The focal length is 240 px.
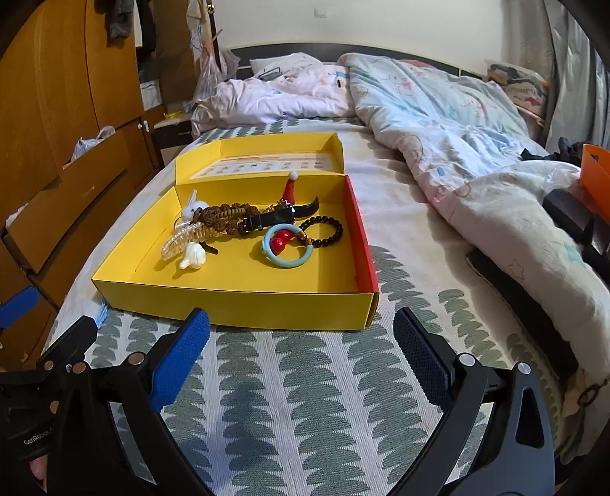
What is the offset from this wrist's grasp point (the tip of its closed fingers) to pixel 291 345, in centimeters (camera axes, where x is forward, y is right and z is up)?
(8.0, -1.1, -5.9)

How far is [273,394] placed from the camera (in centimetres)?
18.1

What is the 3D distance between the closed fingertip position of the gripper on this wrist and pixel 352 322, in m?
0.094

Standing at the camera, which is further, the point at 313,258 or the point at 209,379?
the point at 313,258

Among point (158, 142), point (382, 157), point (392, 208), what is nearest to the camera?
point (392, 208)

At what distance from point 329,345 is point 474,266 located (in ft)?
0.855

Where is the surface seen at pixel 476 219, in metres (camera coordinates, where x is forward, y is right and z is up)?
(0.276, 0.257, 0.037)

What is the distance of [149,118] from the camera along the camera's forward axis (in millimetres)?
1276

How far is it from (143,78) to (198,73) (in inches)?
19.80

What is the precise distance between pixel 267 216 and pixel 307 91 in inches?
34.03

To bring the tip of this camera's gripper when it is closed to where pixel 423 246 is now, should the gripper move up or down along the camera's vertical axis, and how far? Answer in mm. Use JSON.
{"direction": "up", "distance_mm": 34}

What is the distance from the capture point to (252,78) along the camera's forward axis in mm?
885

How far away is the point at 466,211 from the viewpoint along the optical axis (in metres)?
0.296

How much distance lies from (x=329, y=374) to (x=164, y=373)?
162 millimetres

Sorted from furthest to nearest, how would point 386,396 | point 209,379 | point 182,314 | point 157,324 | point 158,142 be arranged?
point 158,142 → point 157,324 → point 182,314 → point 209,379 → point 386,396

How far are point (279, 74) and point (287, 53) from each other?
51.0cm

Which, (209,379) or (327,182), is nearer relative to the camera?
(209,379)

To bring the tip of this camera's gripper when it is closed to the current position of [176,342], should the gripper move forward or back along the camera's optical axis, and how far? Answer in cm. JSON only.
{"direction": "back", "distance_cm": 5.0}

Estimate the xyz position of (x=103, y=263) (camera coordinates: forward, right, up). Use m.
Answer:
(0.231, -0.261, -0.025)

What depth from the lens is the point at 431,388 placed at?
2.62 inches

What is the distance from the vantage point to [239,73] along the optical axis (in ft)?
4.079

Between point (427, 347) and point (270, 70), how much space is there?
1357 millimetres

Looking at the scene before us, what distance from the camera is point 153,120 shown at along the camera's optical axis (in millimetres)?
1326

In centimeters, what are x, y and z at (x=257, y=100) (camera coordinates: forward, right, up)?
(79.7, -17.3, 57.1)

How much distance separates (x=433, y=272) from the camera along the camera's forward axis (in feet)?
0.913

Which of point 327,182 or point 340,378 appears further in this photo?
point 327,182

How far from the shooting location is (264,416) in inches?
6.53
